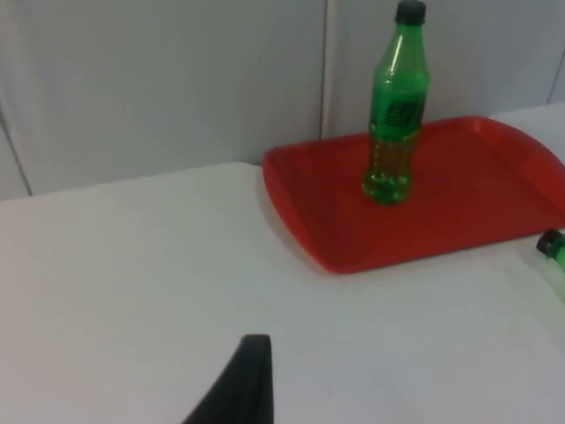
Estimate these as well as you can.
Query: Pixel (259, 375) and pixel (496, 242): which of them is farther from the lens?
Result: pixel (496, 242)
Query: Pixel (204, 346) and pixel (120, 109): which of them is farther from the lens?
Result: pixel (120, 109)
Query: If I drew a straight line from pixel (248, 277) to pixel (496, 242), how long would it be? In mm, please.
Result: 296
Query: Is pixel (248, 277) at less than 300 mm from the camera?
Result: No.
Query: What's the distance between pixel (204, 346) and pixel (120, 109)? In mm, please.
Result: 312
